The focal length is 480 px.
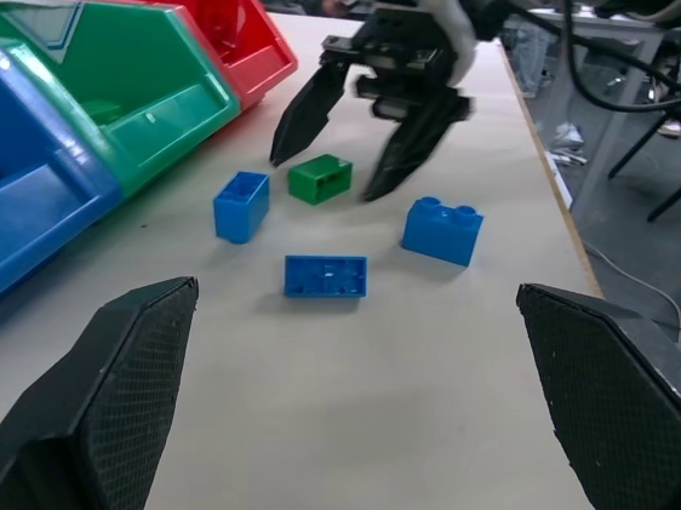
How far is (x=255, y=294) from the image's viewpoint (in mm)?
196

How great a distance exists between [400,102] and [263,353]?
0.171 m

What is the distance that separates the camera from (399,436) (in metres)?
0.143

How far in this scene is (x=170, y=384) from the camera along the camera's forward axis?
8.4 centimetres

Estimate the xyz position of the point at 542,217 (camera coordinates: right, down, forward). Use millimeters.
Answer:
(110, -20, 264)

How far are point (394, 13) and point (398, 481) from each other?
0.765 ft

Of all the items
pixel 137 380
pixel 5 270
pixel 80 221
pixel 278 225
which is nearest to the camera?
pixel 137 380

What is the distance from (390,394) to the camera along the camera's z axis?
15.7 centimetres

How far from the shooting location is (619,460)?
0.069 m

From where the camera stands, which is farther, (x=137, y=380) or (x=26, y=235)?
(x=26, y=235)

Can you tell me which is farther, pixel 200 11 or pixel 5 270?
pixel 200 11

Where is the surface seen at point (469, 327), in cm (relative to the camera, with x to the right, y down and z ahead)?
(5.0, 2.8, 18.7)

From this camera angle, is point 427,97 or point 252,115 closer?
point 427,97

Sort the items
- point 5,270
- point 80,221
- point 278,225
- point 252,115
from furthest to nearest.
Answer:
point 252,115, point 278,225, point 80,221, point 5,270

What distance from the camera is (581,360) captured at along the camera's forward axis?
3.16 inches

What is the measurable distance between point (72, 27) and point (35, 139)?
0.140 m

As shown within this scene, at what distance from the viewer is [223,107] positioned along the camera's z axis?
0.939ft

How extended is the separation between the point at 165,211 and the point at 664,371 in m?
0.230

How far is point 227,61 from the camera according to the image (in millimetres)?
383

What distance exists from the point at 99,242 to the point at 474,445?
7.14 inches

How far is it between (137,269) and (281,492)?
12.1cm

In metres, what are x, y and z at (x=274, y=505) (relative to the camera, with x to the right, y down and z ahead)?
(-0.017, 0.066, 0.122)

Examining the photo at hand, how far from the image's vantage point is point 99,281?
0.195 m
